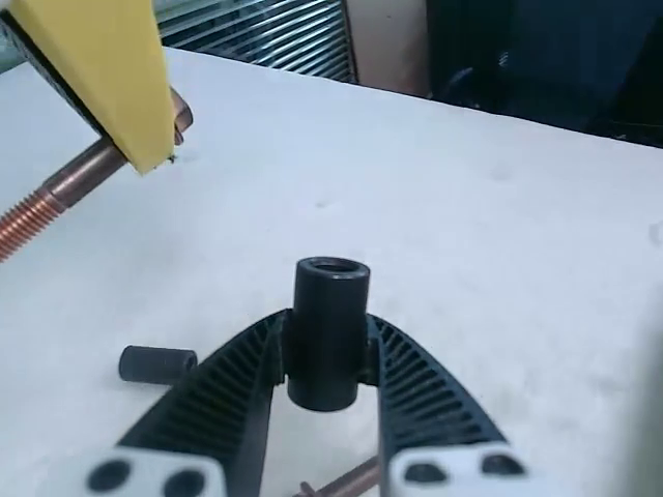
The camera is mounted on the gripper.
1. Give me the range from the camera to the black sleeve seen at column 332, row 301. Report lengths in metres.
0.119
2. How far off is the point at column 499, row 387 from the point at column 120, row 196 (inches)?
11.6
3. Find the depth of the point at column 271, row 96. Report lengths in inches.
18.8
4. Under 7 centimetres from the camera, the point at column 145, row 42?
no
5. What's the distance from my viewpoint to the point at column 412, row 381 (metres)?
0.102
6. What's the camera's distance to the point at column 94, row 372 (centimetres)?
23.8
